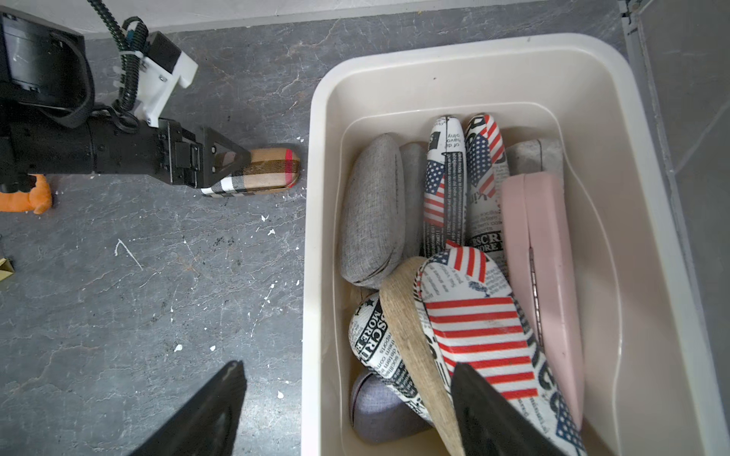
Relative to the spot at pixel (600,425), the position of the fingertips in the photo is higher.
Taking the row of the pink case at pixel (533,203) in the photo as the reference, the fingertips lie below it.
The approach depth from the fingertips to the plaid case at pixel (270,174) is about 28.5 centimetres.
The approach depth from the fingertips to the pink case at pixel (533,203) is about 9.0 centimetres.
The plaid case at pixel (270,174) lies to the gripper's left.
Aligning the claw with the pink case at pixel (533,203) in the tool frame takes 11.4 centimetres right and 2.9 centimetres up.
